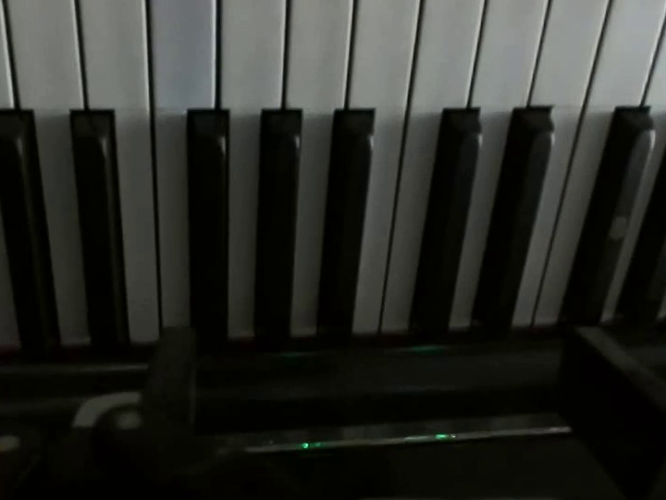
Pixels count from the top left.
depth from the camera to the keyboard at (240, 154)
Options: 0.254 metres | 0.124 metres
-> 0.254 metres
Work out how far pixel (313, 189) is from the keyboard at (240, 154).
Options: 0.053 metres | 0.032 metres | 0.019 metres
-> 0.032 metres
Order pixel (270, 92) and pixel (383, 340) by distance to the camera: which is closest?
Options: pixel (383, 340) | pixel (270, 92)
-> pixel (270, 92)
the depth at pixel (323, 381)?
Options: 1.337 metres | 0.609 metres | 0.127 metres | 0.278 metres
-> 0.278 metres
